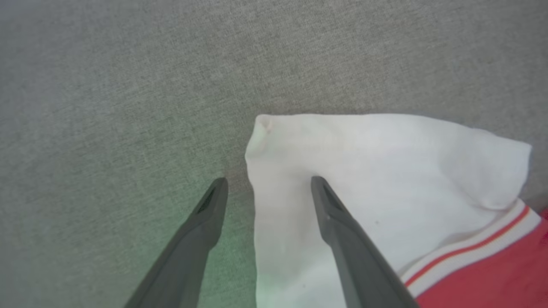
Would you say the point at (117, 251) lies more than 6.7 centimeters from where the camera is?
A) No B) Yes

B

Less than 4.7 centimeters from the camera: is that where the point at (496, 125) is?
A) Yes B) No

B

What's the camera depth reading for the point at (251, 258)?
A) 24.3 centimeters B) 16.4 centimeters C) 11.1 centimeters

C

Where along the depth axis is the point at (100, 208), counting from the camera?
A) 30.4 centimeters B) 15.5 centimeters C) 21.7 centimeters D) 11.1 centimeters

D

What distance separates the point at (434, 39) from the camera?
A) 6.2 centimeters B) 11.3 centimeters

B

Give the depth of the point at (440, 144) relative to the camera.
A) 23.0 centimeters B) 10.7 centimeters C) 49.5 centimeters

B

